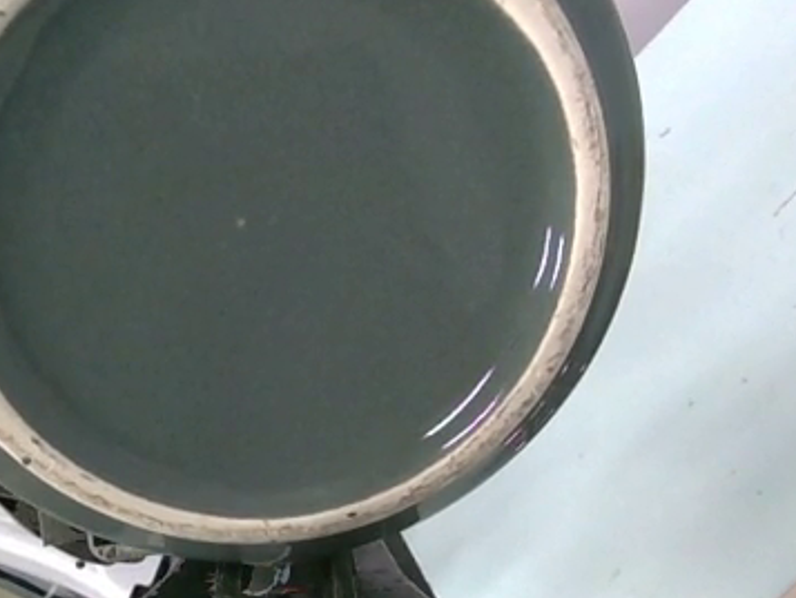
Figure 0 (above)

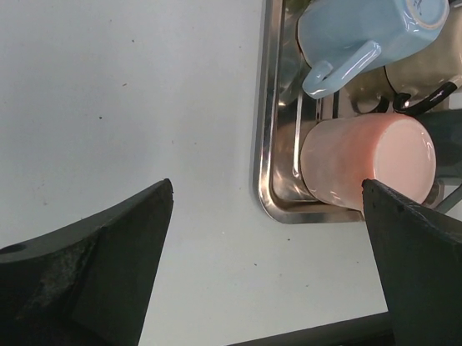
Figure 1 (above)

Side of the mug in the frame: right.
